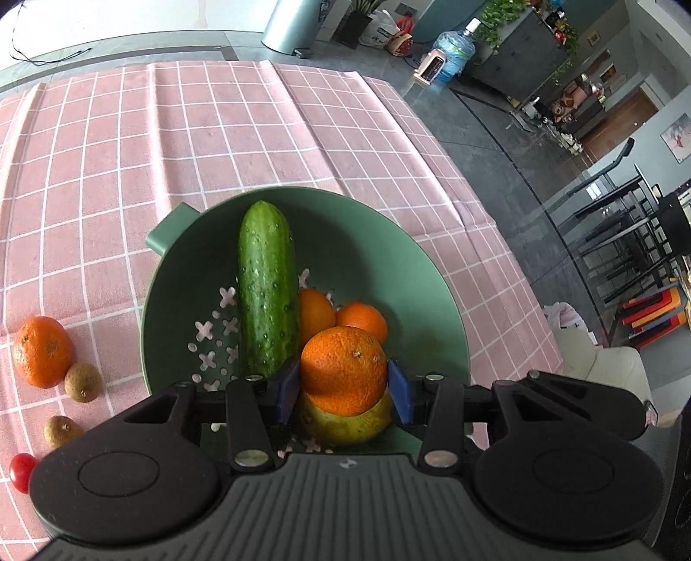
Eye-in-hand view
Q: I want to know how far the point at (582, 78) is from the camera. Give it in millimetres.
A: about 2989 millimetres
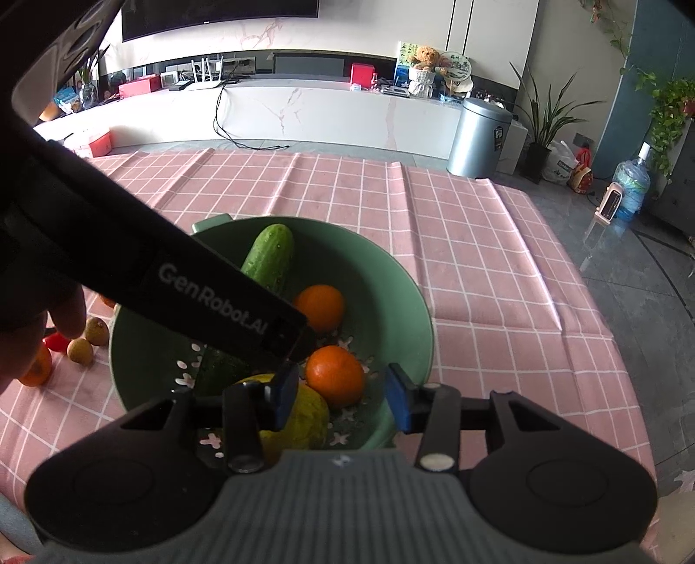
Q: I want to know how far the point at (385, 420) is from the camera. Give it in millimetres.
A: about 177 millimetres
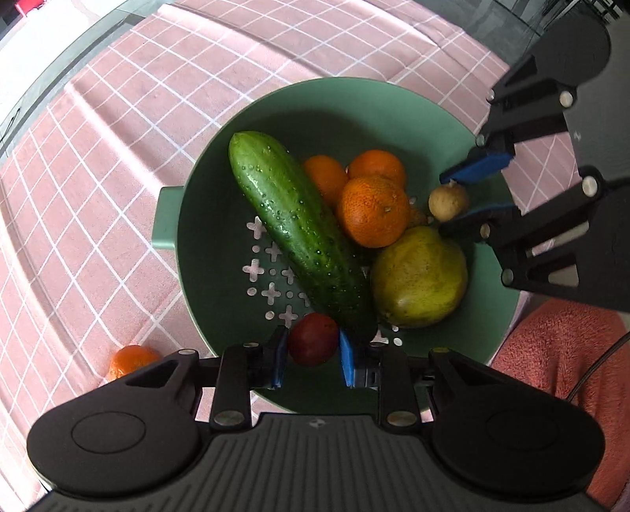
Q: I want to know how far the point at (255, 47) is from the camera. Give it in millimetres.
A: about 243 millimetres
